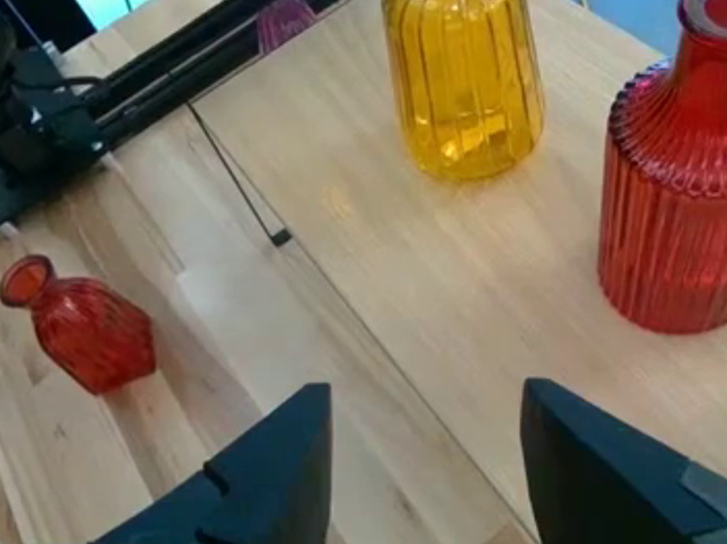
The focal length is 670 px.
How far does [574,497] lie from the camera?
0.269ft

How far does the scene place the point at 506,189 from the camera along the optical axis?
31.0 centimetres

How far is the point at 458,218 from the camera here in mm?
308

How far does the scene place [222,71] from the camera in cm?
64.1

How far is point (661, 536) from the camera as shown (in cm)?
6.3

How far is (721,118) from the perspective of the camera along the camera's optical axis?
0.182 m

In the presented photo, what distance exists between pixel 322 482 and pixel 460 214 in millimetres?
232

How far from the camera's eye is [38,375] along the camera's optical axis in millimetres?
506

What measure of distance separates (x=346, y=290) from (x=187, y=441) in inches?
8.22

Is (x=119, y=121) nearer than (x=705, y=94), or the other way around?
(x=705, y=94)

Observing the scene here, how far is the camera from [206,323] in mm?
495

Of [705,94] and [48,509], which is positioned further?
[48,509]

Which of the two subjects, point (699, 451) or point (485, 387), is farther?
point (485, 387)

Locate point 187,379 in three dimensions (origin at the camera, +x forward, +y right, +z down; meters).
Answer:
(0.473, -0.124, 0.076)

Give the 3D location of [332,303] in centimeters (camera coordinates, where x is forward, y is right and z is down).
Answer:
(47.8, -2.2, 2.2)

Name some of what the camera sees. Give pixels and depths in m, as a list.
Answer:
- amber vase (467, 54): 0.264 m

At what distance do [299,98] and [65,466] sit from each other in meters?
0.298

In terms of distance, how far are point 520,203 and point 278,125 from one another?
0.470 feet
